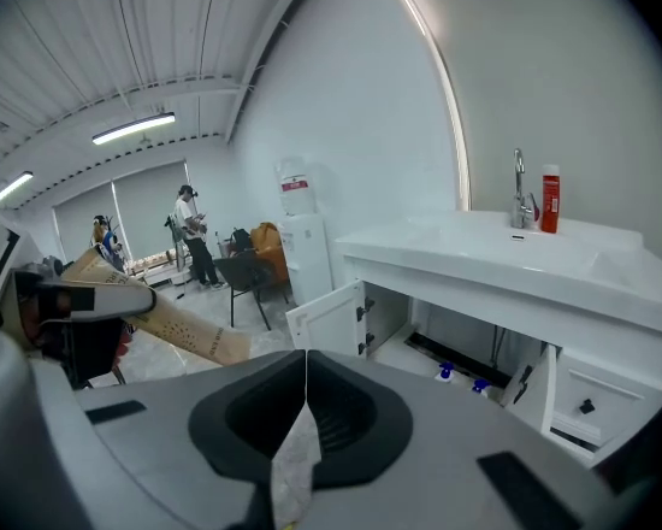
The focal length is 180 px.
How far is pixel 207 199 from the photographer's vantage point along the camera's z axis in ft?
10.276

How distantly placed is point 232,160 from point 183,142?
1156 mm

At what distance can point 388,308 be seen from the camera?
0.834m

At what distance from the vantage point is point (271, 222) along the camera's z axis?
8.078ft

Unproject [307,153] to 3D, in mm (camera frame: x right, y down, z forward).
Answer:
(-182, -943, 1380)

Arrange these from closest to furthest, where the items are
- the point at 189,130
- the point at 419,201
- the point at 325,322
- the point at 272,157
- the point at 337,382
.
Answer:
the point at 337,382, the point at 325,322, the point at 419,201, the point at 272,157, the point at 189,130

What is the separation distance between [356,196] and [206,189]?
11.569ft

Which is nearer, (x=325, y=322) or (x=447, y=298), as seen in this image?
(x=447, y=298)

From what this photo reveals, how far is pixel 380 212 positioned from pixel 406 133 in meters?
0.450

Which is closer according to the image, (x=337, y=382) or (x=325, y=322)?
(x=337, y=382)

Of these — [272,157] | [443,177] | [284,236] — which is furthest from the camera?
[272,157]

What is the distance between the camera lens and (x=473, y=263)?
12.28 inches

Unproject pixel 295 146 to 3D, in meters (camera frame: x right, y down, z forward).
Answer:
(-0.308, -1.097, 1.472)

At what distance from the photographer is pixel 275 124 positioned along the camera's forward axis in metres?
1.615

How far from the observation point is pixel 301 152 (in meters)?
1.440

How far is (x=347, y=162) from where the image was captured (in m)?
1.111

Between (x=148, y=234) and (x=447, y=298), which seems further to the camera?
(x=148, y=234)

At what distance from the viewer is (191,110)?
1857 millimetres

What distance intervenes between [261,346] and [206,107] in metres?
3.576

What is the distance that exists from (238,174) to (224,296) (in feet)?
8.261

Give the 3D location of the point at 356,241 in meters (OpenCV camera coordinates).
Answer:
(0.078, -0.070, 0.546)

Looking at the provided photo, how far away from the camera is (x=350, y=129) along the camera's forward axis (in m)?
0.995

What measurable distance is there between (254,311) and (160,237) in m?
3.073
